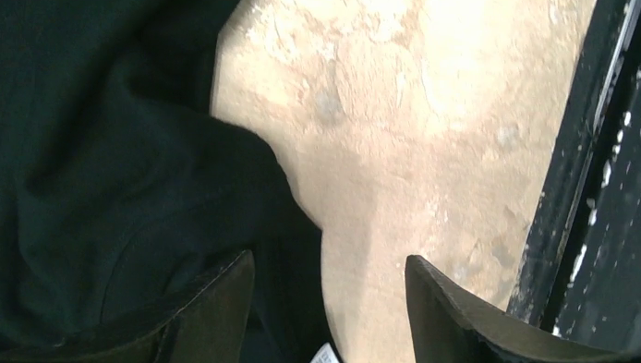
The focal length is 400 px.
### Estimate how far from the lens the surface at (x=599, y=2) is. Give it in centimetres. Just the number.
15.8

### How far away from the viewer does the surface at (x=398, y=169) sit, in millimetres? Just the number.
175

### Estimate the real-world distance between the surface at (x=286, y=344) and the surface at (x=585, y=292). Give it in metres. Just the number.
0.149

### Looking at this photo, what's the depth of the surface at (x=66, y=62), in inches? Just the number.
6.2

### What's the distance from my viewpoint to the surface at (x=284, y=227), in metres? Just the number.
0.170

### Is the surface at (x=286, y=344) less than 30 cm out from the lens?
Yes.

